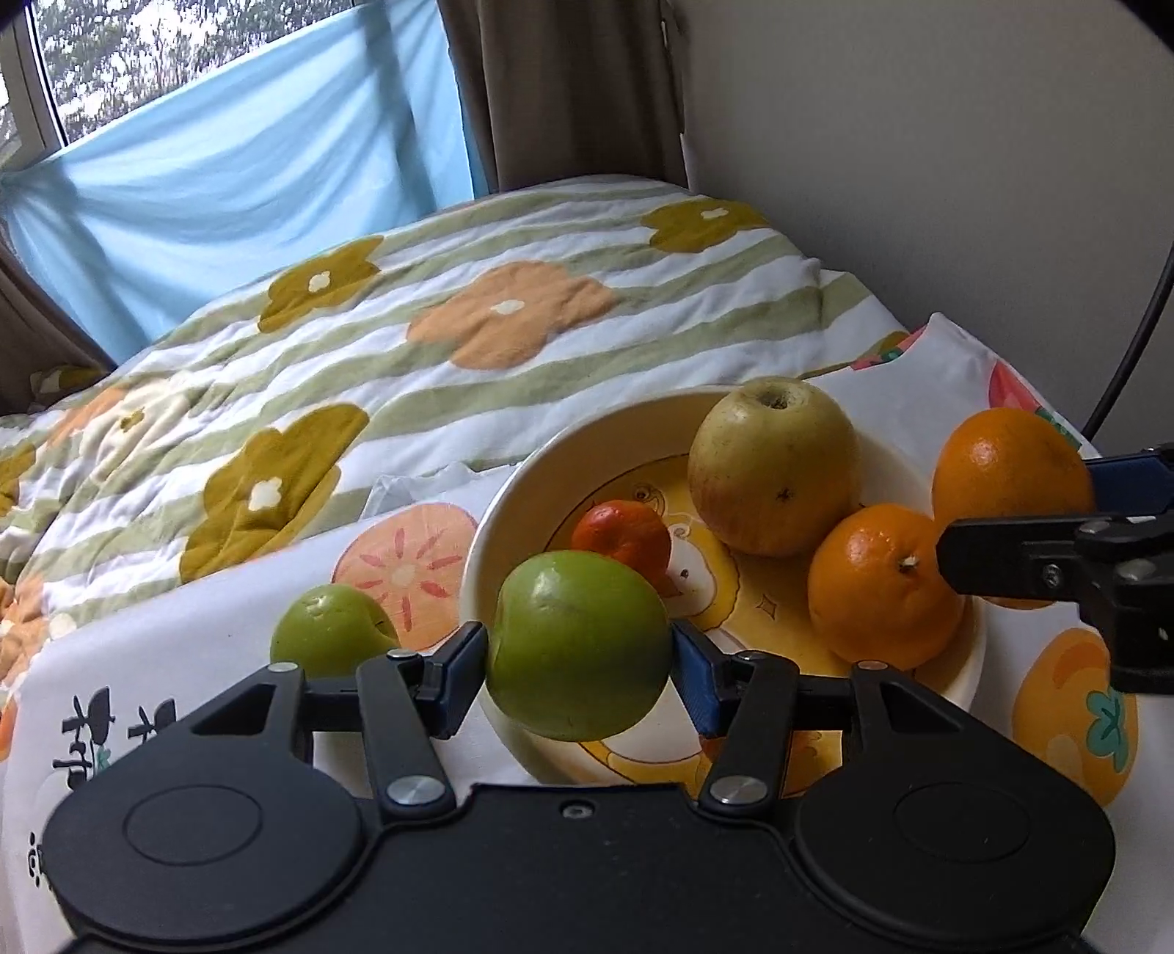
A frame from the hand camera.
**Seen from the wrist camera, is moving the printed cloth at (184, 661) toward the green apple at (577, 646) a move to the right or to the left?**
right

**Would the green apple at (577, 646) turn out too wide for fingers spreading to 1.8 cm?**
Yes

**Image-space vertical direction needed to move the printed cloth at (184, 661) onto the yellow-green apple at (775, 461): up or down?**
up

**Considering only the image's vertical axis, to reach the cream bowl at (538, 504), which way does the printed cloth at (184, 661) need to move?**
up

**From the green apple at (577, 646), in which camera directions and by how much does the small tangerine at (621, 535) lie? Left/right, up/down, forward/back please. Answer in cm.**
1.6 right; 2.2 up; 8.0 forward

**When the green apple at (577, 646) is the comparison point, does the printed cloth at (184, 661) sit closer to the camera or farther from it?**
farther

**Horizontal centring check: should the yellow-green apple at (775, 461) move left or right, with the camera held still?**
left

